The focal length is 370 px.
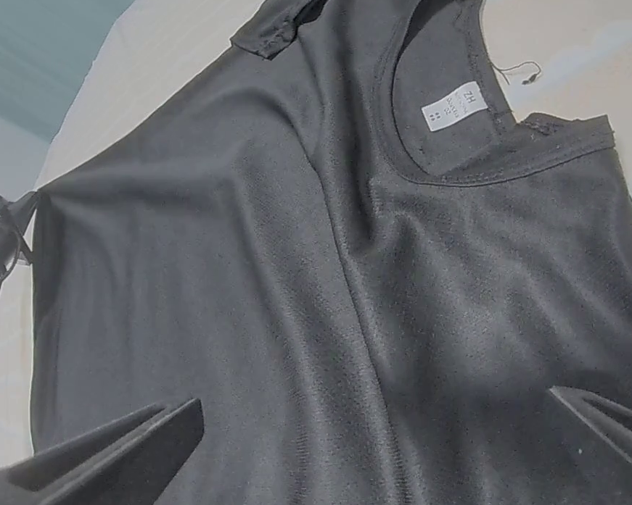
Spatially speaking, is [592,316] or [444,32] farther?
[444,32]

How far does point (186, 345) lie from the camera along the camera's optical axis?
9.24 inches

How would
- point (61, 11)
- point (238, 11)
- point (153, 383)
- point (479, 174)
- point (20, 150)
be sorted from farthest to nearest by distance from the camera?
point (20, 150)
point (61, 11)
point (238, 11)
point (153, 383)
point (479, 174)

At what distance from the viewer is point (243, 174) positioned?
0.256m

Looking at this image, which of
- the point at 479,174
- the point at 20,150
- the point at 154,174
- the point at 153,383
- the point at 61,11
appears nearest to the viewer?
the point at 479,174

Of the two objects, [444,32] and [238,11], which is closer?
[444,32]

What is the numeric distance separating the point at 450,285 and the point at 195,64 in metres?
0.400

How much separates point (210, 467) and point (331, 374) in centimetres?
9.5

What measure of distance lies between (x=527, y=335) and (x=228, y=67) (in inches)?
13.46

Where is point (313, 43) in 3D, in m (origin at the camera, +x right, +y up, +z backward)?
(-0.005, 0.151, -0.247)

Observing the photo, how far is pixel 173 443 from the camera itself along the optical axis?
8.6 cm

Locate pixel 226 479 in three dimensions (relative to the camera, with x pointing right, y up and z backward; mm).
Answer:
(-49, -118, -181)

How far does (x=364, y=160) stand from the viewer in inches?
7.25

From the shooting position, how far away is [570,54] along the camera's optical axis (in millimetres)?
138

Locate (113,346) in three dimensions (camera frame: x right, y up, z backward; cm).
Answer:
(-17.1, -8.1, -29.9)

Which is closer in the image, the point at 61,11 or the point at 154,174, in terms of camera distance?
the point at 154,174

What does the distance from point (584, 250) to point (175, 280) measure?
251 millimetres

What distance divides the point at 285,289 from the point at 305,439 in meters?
0.074

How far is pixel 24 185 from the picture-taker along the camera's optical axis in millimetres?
2023

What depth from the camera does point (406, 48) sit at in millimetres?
201

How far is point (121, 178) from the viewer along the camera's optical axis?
1.304 ft

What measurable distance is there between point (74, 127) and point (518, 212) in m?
0.981

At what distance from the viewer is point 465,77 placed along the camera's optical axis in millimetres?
171
